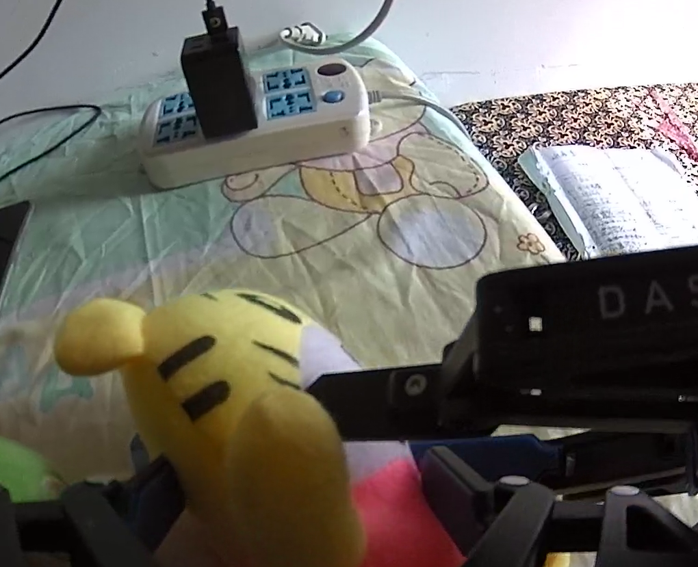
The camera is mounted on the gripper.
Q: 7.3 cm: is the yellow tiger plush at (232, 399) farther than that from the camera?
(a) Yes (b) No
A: a
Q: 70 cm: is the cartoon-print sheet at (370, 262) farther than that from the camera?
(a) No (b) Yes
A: a
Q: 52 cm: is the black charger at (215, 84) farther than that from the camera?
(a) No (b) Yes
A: a
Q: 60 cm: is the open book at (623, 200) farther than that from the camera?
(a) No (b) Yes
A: a
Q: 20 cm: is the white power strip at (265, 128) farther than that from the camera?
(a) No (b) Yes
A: b
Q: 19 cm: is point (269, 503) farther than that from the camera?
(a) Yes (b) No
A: b
